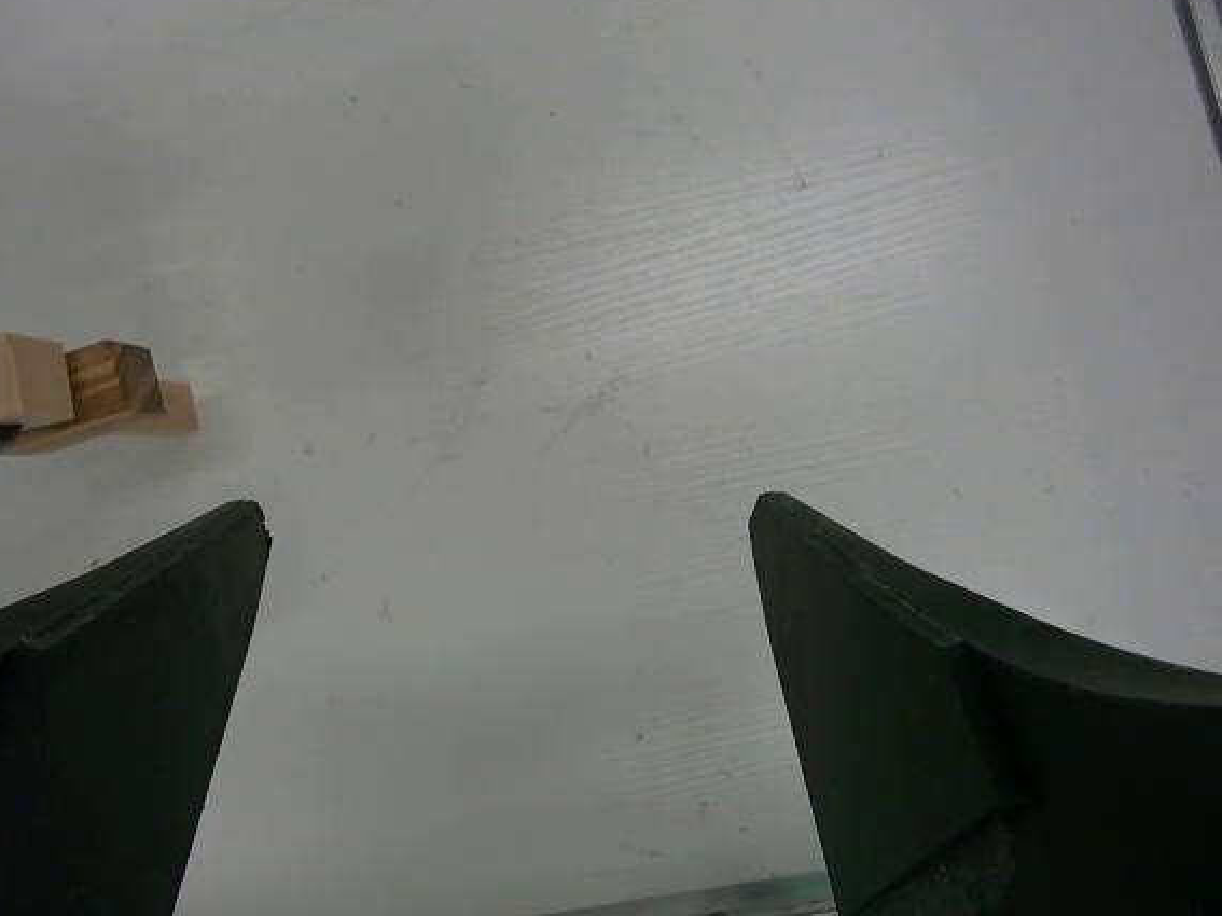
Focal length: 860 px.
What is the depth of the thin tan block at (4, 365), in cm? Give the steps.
Real span ≈ 3.1 cm
Edge pixels: (4, 334), (6, 423)
Apparent span = √((6 − 4)² + (423 − 334)²) = 89 px
Depth = focal length × real span / apparent span = 860 × 3.1 / 89 = 30.0 cm
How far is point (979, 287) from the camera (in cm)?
38.7
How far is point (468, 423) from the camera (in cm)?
41.3
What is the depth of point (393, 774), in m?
0.41
